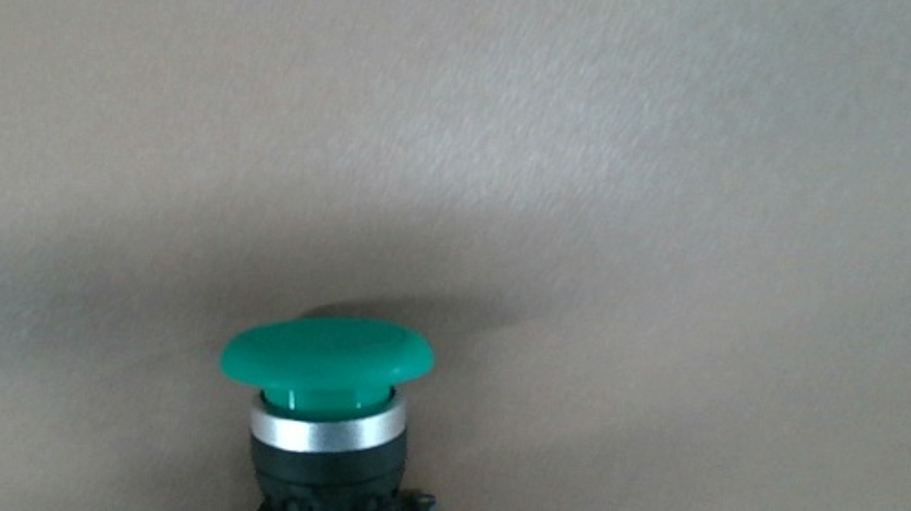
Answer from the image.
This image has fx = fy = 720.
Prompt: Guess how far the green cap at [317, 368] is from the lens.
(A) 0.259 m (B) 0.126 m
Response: (B)

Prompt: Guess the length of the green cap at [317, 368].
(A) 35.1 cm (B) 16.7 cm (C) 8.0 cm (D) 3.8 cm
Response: (D)

